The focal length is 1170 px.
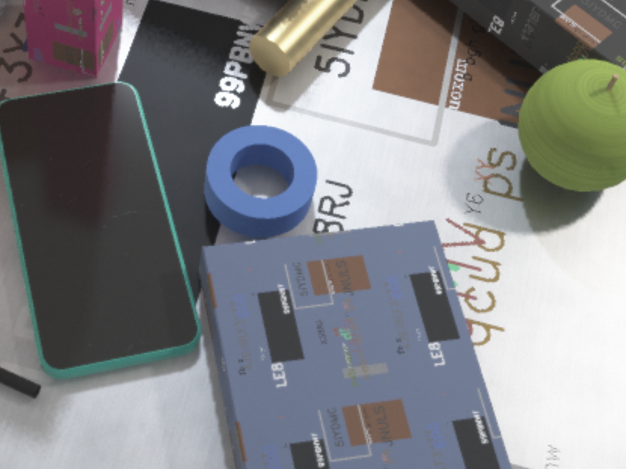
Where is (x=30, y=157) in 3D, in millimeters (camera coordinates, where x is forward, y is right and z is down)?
(573, -141, -38)

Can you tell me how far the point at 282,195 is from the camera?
1.871 ft

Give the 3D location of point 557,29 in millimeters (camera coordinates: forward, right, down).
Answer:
(627, 128, -108)

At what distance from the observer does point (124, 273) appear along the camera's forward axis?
54.8cm

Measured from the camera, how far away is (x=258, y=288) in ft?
1.757

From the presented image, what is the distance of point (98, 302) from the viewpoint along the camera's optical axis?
1.768 ft

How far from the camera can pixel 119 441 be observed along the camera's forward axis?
516mm

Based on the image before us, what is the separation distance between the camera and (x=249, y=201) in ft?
1.856

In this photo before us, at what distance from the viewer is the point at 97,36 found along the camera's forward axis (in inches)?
23.05

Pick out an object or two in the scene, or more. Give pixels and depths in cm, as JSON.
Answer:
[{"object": "phone", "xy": [94, 231], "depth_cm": 55.7}]

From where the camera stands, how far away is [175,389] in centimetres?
53.2
